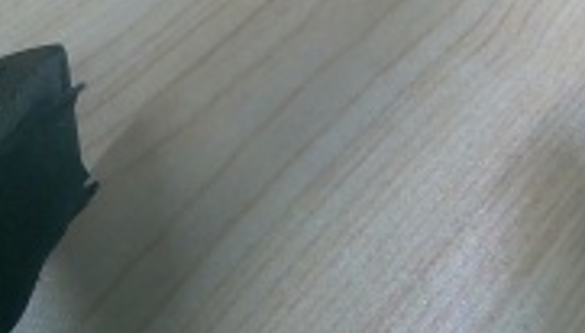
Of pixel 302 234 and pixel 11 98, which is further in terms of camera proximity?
pixel 302 234

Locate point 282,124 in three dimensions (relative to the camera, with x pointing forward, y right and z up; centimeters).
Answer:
(10.9, -0.2, 0.7)

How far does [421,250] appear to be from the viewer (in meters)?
0.103

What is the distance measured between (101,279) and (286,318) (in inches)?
1.05

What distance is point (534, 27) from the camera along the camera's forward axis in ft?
0.373

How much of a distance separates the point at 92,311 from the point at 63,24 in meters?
0.047

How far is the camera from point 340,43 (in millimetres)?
113

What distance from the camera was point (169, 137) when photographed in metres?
0.108

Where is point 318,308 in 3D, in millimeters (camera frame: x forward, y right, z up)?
(100, 4, -20)

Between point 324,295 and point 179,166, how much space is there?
0.029 m

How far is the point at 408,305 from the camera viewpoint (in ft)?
0.329

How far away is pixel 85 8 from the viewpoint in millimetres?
115

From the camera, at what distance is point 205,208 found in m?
0.105

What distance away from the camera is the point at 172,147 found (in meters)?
0.107

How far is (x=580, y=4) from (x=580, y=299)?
0.159 ft

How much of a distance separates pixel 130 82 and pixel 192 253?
29 mm

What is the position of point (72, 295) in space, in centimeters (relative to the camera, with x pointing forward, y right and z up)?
(10.1, -3.1, -1.8)

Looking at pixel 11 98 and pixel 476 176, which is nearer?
pixel 11 98

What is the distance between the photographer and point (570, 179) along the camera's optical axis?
10.6 cm
